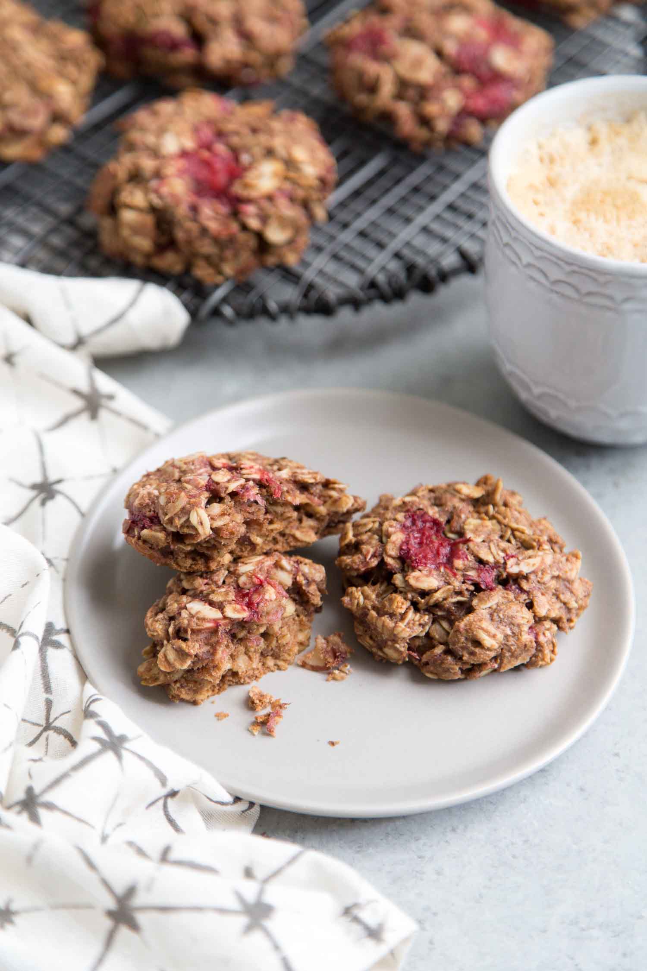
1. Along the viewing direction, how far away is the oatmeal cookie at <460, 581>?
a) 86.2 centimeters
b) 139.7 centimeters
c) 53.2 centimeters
c)
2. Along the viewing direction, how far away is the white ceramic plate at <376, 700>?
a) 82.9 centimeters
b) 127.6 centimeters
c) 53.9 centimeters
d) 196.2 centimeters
c)
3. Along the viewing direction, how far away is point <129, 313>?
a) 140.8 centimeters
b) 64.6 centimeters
b)
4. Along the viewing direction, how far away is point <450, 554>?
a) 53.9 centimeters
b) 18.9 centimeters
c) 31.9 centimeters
a)
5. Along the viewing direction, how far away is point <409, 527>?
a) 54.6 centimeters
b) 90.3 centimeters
a)
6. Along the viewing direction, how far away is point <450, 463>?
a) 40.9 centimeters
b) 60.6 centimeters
b)
